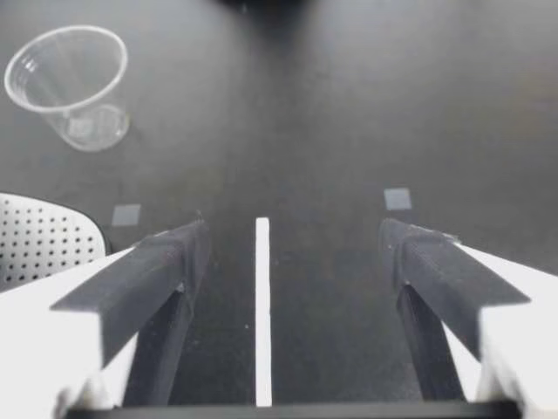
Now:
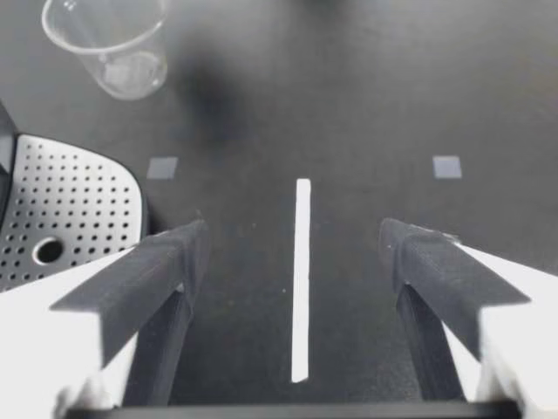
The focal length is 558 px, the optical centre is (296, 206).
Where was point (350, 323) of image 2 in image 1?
[310, 354]
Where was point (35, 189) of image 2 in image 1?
[2, 244]
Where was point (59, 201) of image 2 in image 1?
[26, 254]
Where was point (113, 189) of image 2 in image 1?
[78, 239]
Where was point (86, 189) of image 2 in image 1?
[52, 241]
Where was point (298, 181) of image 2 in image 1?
[257, 219]
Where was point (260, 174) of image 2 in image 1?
[220, 215]
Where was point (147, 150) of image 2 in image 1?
[111, 199]
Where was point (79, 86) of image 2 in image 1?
[44, 141]
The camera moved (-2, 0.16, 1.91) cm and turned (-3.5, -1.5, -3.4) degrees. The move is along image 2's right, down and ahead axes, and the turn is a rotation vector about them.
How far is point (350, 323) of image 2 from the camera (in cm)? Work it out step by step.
Same point in image 1: (310, 354)
Lens distortion: small
Without the rotation = (310, 354) rotated by (3.5, 1.5, 3.4) degrees = (317, 319)
Disparity in x = 317 − 350 = -33 px
Pixels from centre = 317 − 296 = 21 px
Depth = (focal length × move right − pixels from centre × move ahead) ÷ disparity = (558 × (-2) − 21 × 1.91) ÷ (-33) = (-1116 − 40.11) ÷ (-33) = -1156.11 ÷ (-33) = 35.0 cm
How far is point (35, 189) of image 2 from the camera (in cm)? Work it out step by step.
Same point in image 1: (2, 244)
Lens distortion: small
Without the rotation = (2, 244) rotated by (3.5, 1.5, 3.4) degrees = (20, 193)
Disparity in x = 20 − 35 = -15 px
Pixels from centre = 20 − 296 = -276 px
Depth = (focal length × move right − pixels from centre × move ahead) ÷ disparity = (558 × (-2) − (-276) × 1.91) ÷ (-15) = (-1116 − (-527.16)) ÷ (-15) = -588.84 ÷ (-15) = 39.3 cm
